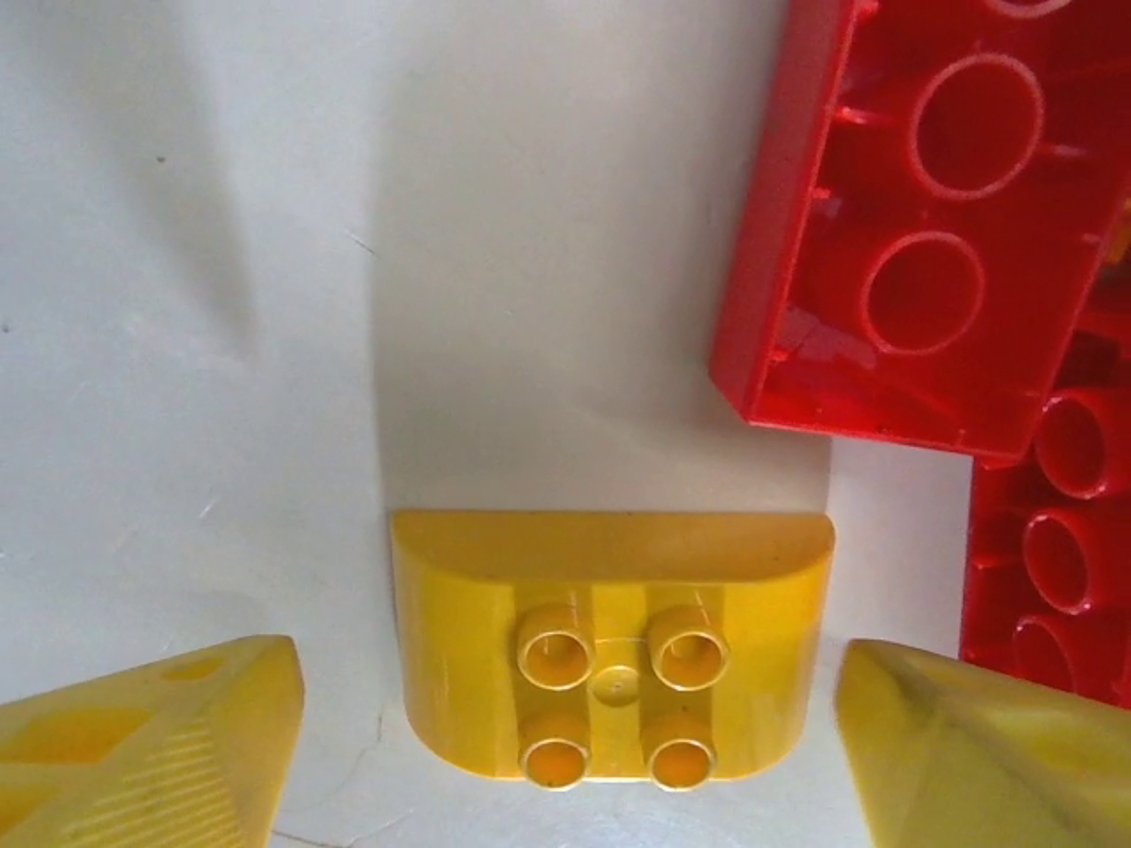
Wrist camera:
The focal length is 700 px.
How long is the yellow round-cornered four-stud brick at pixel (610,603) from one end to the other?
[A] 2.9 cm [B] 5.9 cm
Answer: B
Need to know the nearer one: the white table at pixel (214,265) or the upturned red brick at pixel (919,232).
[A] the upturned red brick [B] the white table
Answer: A
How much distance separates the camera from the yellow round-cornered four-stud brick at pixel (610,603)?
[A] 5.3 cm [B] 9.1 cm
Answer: B
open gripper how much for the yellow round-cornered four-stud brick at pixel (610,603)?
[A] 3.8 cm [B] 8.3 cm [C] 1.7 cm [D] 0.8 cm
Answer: A
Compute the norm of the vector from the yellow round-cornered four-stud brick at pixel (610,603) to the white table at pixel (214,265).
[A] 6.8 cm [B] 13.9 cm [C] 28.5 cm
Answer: A
